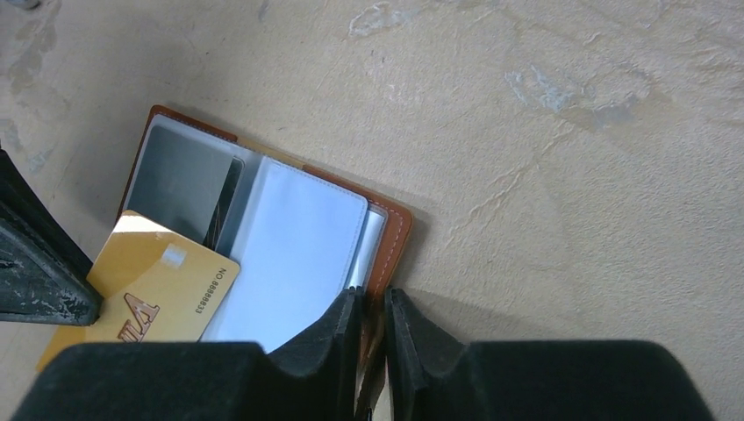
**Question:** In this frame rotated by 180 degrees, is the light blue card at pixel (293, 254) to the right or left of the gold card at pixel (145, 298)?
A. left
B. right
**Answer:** A. left

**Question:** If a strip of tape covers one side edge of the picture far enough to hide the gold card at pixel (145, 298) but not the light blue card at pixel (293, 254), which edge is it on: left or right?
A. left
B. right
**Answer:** A. left

